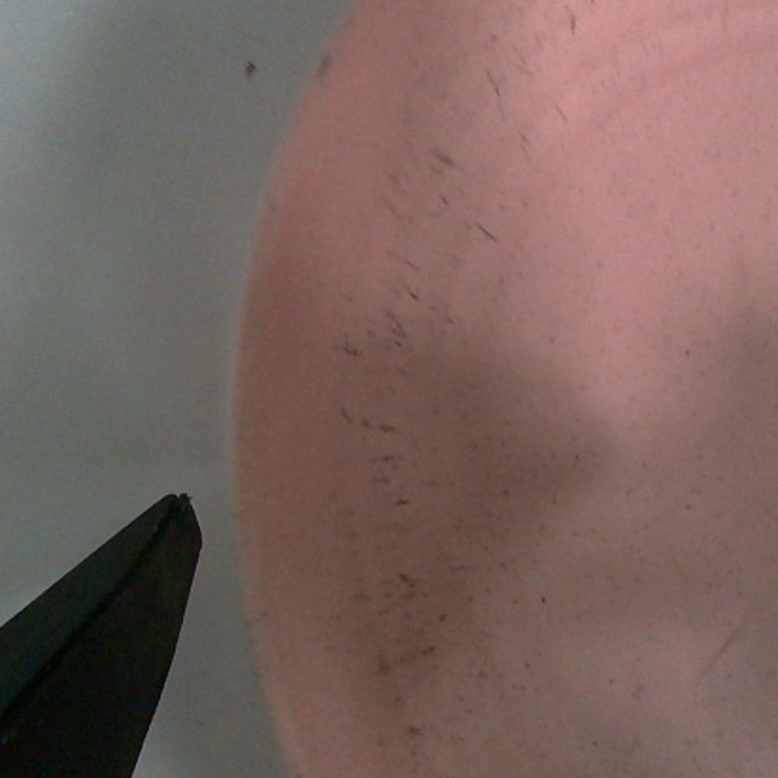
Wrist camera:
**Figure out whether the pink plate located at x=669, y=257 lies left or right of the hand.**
right

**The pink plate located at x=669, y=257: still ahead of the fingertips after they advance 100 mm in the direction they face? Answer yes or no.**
no

